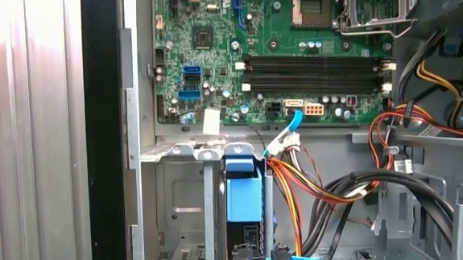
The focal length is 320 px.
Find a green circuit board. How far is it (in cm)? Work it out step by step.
Pixel: (202, 34)
Opposite edges: (155, 37), (390, 37)
Size in pixels = 390 − 155 = 235 px
True size ≈ 24.2 cm
Depth = focal length × true size ÷ size in pixels = 320 × 24.2 ÷ 235 = 33.0 cm
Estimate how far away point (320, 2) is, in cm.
32.6
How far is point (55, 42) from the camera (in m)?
0.333
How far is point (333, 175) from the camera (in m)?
0.356
